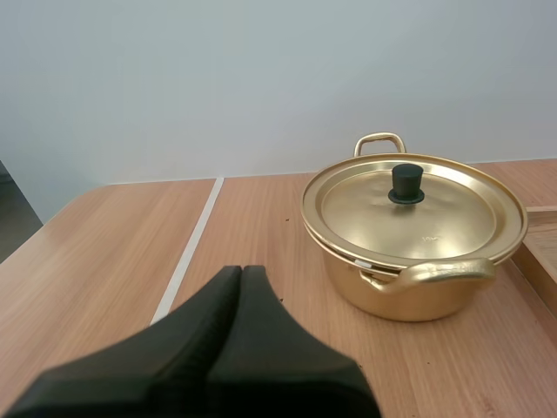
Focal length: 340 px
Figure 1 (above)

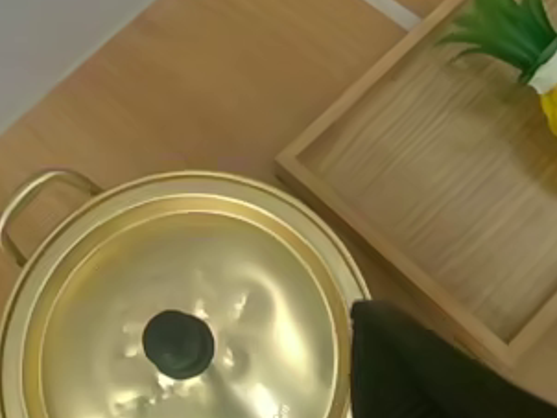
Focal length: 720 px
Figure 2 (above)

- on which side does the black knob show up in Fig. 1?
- Right.
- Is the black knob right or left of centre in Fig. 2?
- Left.
